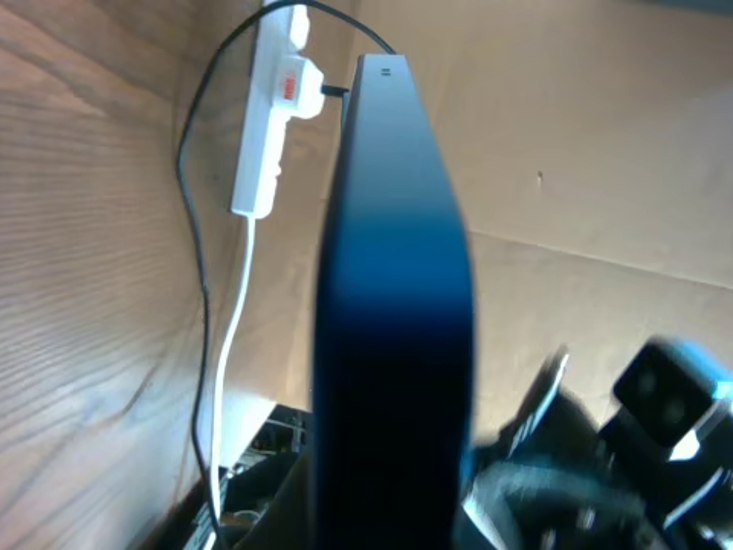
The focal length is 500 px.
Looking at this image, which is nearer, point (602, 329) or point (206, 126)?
point (206, 126)

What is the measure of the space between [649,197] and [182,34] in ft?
2.56

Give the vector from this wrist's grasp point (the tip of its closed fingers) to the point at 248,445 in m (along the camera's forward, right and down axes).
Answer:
(0.730, -0.197, 0.250)

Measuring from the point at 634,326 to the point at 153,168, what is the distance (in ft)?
2.75

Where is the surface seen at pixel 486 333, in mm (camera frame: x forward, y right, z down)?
(914, 221, 108)

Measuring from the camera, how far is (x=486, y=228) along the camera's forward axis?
878mm

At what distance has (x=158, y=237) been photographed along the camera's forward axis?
0.36 m

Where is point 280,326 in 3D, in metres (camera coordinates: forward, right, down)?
(0.833, -0.144, 0.086)

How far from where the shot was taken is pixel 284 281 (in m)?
0.80

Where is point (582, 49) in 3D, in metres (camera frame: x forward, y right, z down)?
(0.796, 0.350, -0.365)

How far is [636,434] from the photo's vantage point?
23.5 centimetres

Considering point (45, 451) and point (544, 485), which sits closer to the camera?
point (544, 485)

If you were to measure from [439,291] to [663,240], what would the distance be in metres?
0.94

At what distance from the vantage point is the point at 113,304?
12.50 inches

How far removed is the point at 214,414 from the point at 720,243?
33.02 inches

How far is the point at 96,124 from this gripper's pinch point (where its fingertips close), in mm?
246

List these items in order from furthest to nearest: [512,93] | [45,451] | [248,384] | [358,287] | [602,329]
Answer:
[602,329]
[512,93]
[248,384]
[45,451]
[358,287]

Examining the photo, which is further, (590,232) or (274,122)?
(590,232)

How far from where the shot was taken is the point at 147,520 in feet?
1.50

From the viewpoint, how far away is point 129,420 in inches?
14.79

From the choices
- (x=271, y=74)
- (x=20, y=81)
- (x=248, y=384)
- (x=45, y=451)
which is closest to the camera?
(x=20, y=81)

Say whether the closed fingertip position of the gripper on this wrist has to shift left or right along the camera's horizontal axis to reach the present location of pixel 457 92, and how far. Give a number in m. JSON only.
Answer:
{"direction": "right", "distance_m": 0.155}

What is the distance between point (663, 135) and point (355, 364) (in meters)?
0.93

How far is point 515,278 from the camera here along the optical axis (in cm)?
88.8

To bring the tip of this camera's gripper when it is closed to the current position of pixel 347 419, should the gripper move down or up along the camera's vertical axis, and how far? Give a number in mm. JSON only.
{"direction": "up", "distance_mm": 21}

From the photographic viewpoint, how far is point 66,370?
28.4 cm

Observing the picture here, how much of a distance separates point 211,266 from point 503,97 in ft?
1.96
